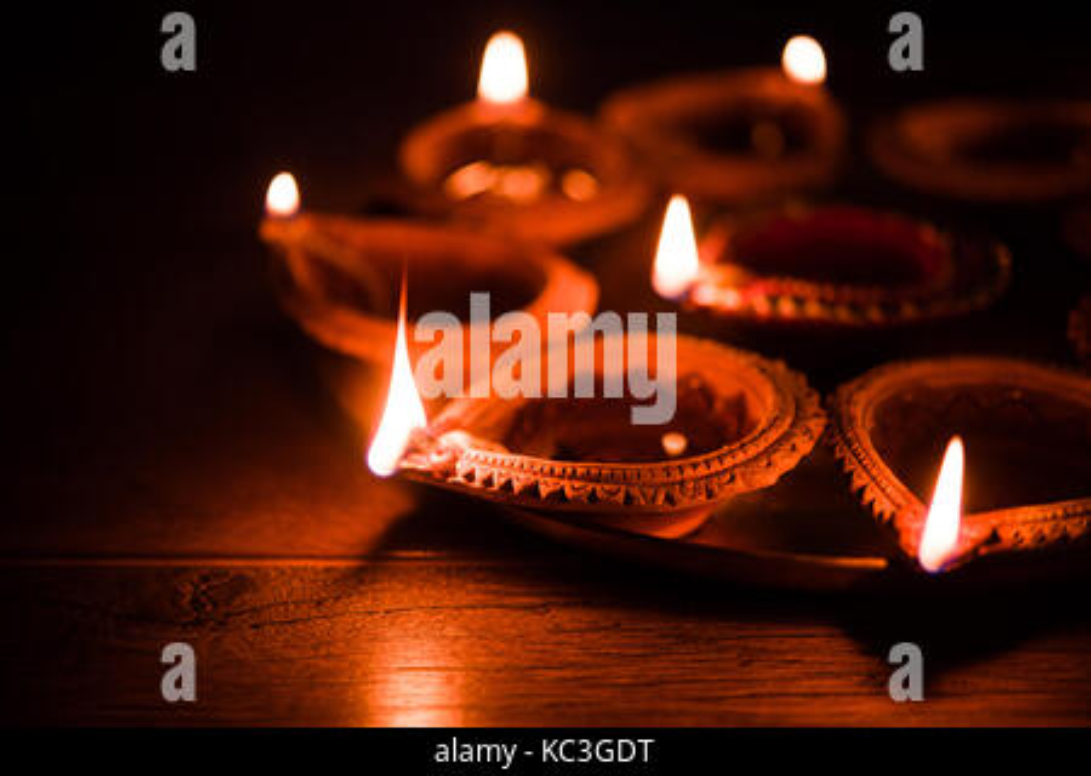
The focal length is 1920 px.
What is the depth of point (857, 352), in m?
0.40
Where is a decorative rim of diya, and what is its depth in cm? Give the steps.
Pixel: (636, 481)
Edges: (413, 476), (820, 423)
Size in the image = sqrt((820 - 413)^2 + (476 - 423)^2) = 410 px
True size ≈ 7.4 cm
Distance from the camera = focal length * true size / size in the image = 1920 * 7.4 / 410 = 34.7 cm
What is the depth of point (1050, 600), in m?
0.35
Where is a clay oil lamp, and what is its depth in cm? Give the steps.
Pixel: (607, 442)
Edges: (369, 457), (820, 428)
Size in the image = sqrt((820 - 369)^2 + (457 - 428)^2) = 452 px
True size ≈ 8.4 cm
Distance from the camera = focal length * true size / size in the image = 1920 * 8.4 / 452 = 35.7 cm
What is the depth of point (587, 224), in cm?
45.0
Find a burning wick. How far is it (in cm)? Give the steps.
Pixel: (398, 408)
Edges: (386, 476), (403, 275)
Size in the image = sqrt((403 - 386)^2 + (476 - 275)^2) = 202 px
True size ≈ 3.7 cm
Distance from the camera = focal length * true size / size in the image = 1920 * 3.7 / 202 = 35.2 cm
